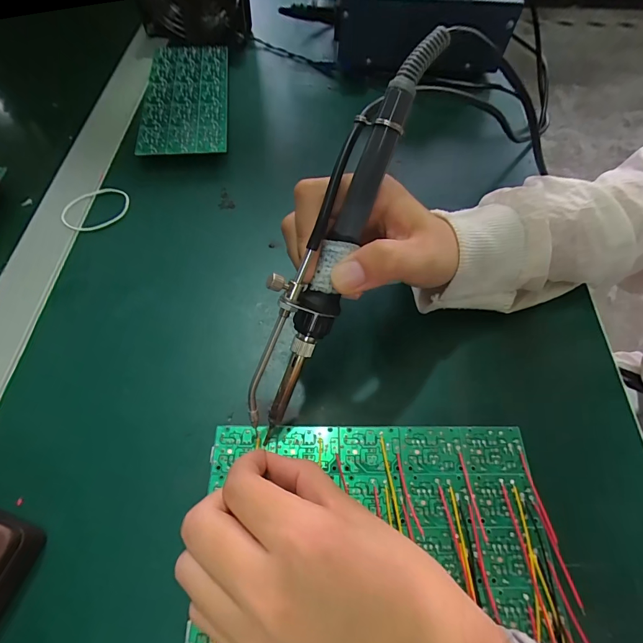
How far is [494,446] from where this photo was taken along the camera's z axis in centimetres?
21.2

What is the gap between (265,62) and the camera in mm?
416

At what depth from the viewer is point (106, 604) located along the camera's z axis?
0.181m

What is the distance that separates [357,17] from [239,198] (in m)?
0.203

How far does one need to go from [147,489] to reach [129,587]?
45 millimetres

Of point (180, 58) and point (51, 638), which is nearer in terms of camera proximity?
point (51, 638)

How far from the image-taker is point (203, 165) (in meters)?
0.321

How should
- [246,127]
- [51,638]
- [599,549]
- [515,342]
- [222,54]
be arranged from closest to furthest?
[51,638]
[599,549]
[515,342]
[246,127]
[222,54]

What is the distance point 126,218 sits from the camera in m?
0.303

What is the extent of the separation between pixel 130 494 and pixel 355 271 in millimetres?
176

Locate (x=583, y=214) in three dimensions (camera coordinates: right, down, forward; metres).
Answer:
(0.170, -0.069, 0.242)

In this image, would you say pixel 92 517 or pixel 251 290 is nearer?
pixel 92 517

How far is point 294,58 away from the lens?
0.410 meters

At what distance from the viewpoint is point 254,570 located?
0.130 m

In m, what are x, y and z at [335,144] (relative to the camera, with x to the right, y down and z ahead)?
(0.014, -0.177, 0.372)

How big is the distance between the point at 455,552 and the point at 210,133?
14.22 inches

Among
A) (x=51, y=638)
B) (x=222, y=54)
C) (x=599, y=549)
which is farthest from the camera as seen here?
(x=222, y=54)

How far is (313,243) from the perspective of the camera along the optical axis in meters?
0.170

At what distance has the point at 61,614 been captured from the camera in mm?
176

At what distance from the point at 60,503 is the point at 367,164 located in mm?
240

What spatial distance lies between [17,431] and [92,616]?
0.110 metres

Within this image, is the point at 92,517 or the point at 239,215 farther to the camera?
the point at 239,215

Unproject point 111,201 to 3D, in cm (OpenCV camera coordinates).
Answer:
(-17.3, -9.9, 30.7)
